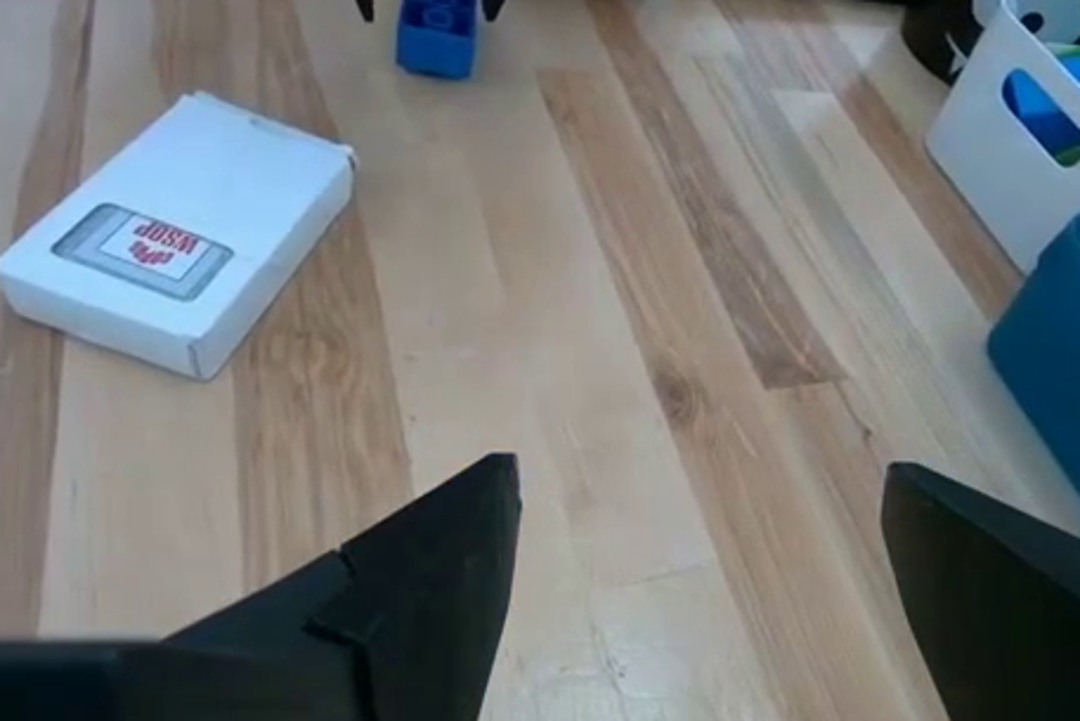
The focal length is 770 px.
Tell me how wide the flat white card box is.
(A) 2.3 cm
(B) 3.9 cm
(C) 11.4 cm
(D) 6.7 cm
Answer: (D)
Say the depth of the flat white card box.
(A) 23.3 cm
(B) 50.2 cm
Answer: (A)
